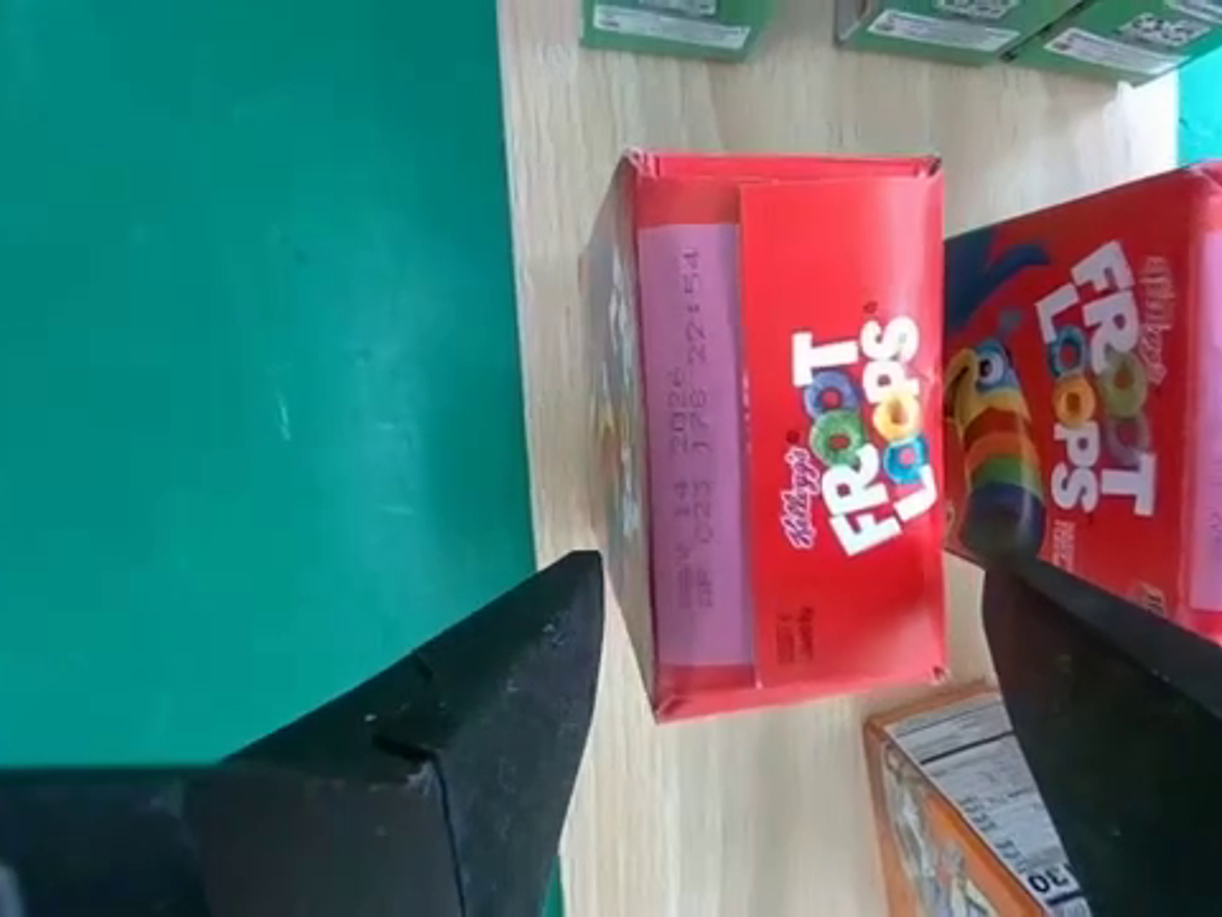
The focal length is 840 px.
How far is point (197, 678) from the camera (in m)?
0.247
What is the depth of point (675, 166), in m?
0.099
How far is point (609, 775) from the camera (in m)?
0.231
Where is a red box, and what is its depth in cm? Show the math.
Location: (759, 268)
Edges: (761, 160), (767, 705)
Span in pixels = sqrt((767 - 761)^2 + (705 - 160)^2) = 545 px
Real span: about 6.8 cm
Distance from the camera = focal length * real span / span in pixels = 840 * 6.8 / 545 = 10.5 cm
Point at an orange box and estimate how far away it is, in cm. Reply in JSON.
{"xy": [976, 864], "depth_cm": 18.0}
